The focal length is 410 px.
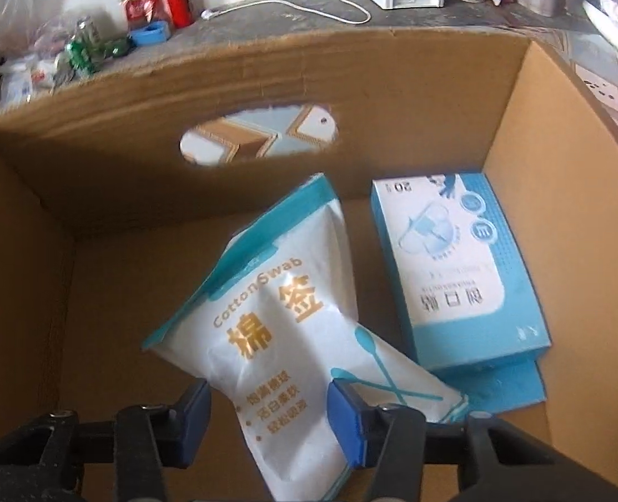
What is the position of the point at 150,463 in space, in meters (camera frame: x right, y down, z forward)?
(-0.030, 0.040, 0.068)

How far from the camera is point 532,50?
0.170 m

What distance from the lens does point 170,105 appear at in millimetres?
188

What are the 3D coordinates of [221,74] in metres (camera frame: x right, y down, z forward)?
(-0.039, -0.083, 0.181)

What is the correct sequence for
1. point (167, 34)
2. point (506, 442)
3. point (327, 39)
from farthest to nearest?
1. point (167, 34)
2. point (327, 39)
3. point (506, 442)

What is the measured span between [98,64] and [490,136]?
151.7 cm

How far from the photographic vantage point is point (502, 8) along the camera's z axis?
1378 millimetres

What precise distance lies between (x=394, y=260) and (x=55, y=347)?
0.201m

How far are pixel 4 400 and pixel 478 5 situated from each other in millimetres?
1828

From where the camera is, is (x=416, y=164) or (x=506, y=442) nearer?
(x=506, y=442)

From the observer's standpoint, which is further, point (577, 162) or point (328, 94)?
point (328, 94)

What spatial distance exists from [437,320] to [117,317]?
0.583 ft

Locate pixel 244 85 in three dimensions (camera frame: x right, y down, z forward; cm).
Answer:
(-2.9, -7.9, 18.8)

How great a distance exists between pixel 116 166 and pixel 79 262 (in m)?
0.080

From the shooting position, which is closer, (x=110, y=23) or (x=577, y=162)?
(x=577, y=162)

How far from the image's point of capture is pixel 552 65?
15.8 cm

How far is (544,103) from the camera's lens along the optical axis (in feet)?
0.560

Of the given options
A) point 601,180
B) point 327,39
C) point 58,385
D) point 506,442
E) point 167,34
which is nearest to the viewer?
point 506,442

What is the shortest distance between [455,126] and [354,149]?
0.059 metres

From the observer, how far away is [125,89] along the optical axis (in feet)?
0.577

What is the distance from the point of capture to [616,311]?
0.437 feet

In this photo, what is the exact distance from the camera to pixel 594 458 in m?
0.134

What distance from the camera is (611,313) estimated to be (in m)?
0.136
